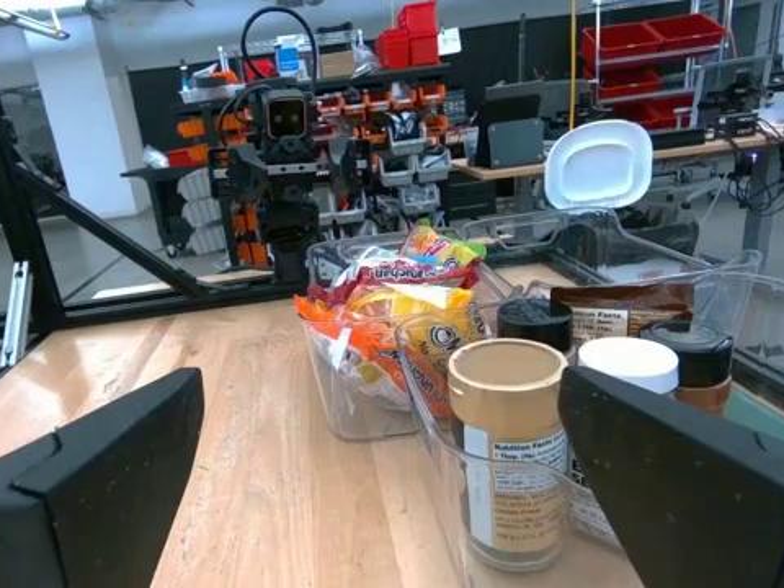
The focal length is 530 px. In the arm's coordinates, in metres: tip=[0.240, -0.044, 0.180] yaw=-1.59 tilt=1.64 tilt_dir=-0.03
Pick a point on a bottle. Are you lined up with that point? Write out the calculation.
Bottle: pixel (703, 348)
Going straight down, the gripper lands: below the picture
Error right in the picture ≈ 0.174 m
Error up in the picture ≈ 0.150 m
Picture right, in the arm's axes = (cos(yaw), sin(yaw)) = (cos(-1.59), sin(-1.59)) = (-0.019, -1.000)
Picture up, in the arm's axes = (-sin(yaw), cos(yaw)) = (1.000, -0.019)
Move = error right × picture right + error up × picture up = 0.174 × (-0.019, -1.000) + 0.150 × (1.000, -0.019) = (0.147, -0.177) m
Target = tip + move = (0.240, -0.044) + (0.147, -0.177) = (0.387, -0.221) m
Length of the move = √(0.147² + (-0.177)²) = 0.230 m
Lined up (within 0.02 m)? 0.230 ≥ 0.02, so no
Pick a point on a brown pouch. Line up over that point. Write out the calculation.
Brown pouch: pixel (614, 309)
Going straight down, the gripper lands: below the picture
Error right in the picture ≈ 0.157 m
Error up in the picture ≈ 0.206 m
Picture right, in the arm's axes = (cos(yaw), sin(yaw)) = (cos(-1.59), sin(-1.59)) = (-0.019, -1.000)
Picture up, in the arm's axes = (-sin(yaw), cos(yaw)) = (1.000, -0.019)
Move = error right × picture right + error up × picture up = 0.157 × (-0.019, -1.000) + 0.206 × (1.000, -0.019) = (0.203, -0.161) m
Target = tip + move = (0.240, -0.044) + (0.203, -0.161) = (0.443, -0.205) m
Length of the move = √(0.203² + (-0.161)²) = 0.259 m
Lined up before moving (within 0.02 m)? 0.259 ≥ 0.02, so no
